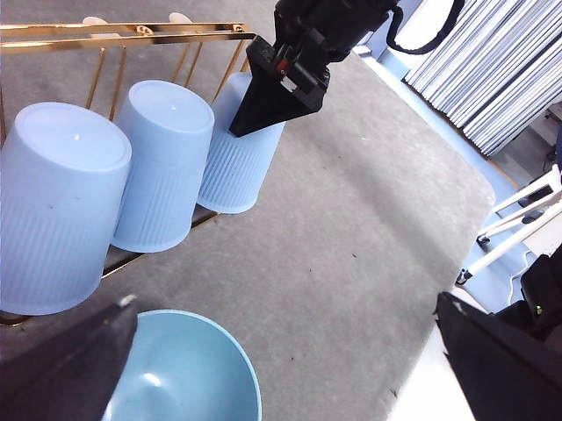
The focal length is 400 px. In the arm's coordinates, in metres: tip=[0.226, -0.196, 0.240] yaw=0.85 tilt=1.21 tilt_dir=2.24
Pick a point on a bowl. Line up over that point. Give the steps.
Bowl: pixel (190, 367)
Spot straight below the gripper: below the picture
Error right in the picture ≈ 0.012 m
Error up in the picture ≈ 0.065 m
Picture right, in the arm's axes = (cos(yaw), sin(yaw)) = (cos(0.85), sin(0.85)) = (0.660, 0.751)
Picture up, in the arm's axes = (-sin(yaw), cos(yaw)) = (-0.751, 0.660)
Move = error right × picture right + error up × picture up = 0.012 × (0.660, 0.751) + 0.065 × (-0.751, 0.660) = (-0.041, 0.052) m
Target = tip + move = (0.226, -0.196) + (-0.041, 0.052) = (0.185, -0.144) m
Distance to move = √((-0.041)² + 0.052²) = 0.066 m
Lined up already (within 0.02 m)? 0.066 ≥ 0.02, so no
